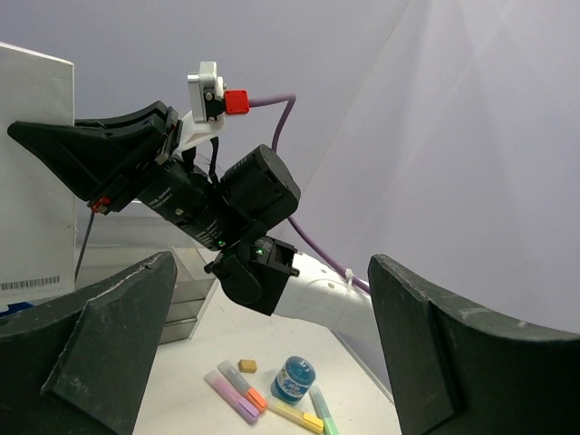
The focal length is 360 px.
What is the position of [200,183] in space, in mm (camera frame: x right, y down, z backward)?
(-79, -36, -340)

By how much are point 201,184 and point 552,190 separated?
695mm

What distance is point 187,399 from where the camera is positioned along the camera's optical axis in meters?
0.600

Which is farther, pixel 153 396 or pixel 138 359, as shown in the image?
pixel 153 396

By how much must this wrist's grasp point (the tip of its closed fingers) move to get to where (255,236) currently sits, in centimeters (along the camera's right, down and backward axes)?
(-2.3, -0.1, -21.2)

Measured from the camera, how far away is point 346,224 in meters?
1.021

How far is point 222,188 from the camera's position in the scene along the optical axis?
0.346m

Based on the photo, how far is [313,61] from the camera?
859 mm

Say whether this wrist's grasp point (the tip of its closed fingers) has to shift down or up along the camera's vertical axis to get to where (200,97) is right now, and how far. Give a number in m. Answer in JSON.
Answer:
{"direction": "up", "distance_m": 0.115}

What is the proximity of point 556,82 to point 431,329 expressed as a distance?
0.835 metres

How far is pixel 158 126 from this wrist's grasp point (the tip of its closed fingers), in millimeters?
193

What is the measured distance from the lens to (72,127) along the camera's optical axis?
0.948 feet

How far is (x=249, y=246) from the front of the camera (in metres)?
0.366

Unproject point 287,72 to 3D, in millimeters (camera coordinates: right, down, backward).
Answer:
(10, -350, -838)

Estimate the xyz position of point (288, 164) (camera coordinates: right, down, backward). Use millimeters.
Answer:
(15, -162, -1023)

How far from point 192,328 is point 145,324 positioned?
2.022 feet

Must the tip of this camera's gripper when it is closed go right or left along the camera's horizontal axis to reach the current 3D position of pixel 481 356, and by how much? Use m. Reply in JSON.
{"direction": "right", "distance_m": 0.042}

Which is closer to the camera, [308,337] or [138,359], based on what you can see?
[138,359]

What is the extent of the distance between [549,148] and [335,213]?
20.79 inches

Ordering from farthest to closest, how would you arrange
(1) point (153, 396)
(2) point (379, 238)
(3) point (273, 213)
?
1. (2) point (379, 238)
2. (1) point (153, 396)
3. (3) point (273, 213)

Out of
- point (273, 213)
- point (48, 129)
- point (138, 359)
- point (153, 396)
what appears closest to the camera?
point (138, 359)

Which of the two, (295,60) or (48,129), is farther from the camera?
(295,60)

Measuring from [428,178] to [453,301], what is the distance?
2.746 feet

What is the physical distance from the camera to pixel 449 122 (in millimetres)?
830

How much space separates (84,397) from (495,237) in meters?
0.835

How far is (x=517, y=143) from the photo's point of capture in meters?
0.729

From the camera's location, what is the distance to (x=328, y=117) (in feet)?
3.292
